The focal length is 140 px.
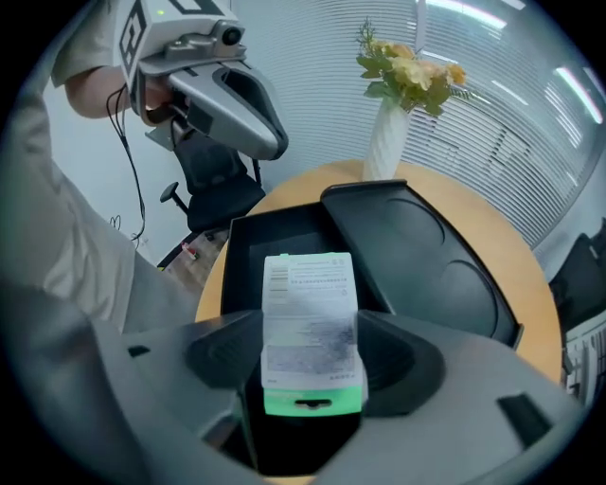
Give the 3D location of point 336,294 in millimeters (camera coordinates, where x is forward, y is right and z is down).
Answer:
(100, 22, 38)

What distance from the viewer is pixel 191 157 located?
2.444 feet

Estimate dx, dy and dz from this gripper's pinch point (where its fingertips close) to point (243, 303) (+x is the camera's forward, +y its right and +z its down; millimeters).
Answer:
(36, -62, 15)

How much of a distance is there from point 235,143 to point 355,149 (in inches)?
31.03

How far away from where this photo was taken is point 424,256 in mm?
115

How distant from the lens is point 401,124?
0.614 ft

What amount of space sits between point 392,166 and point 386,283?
26.9cm

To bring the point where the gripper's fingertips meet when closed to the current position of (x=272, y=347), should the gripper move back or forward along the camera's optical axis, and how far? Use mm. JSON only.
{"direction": "back", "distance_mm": 19}

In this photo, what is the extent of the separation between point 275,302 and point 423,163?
0.827 metres

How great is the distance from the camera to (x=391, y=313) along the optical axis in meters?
0.087

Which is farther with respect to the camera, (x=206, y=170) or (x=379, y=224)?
(x=206, y=170)

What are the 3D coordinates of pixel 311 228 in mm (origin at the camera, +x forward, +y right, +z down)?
(202, 6, -19)

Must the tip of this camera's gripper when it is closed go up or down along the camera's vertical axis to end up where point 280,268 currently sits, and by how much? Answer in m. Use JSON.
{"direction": "up", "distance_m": 0.032}

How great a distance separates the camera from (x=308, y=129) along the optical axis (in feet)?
2.345

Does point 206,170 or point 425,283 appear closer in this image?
point 425,283

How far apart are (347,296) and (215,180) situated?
48.31 inches

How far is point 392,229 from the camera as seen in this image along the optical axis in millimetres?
137

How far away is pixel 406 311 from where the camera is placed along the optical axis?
8.7 centimetres

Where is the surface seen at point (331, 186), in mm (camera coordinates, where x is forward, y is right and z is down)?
(166, 30, -68)

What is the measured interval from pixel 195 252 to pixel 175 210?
1.400 feet

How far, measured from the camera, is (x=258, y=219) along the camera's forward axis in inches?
6.73

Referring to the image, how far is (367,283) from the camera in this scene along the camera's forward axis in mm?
107

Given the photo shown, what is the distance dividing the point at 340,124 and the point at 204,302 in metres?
0.880

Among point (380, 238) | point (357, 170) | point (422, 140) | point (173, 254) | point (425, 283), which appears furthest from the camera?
point (173, 254)

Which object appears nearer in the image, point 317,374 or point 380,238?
point 317,374

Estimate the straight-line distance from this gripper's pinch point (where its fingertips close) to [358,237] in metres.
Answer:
0.084

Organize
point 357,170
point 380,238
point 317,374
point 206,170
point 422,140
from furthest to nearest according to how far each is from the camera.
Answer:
point 206,170, point 422,140, point 357,170, point 380,238, point 317,374
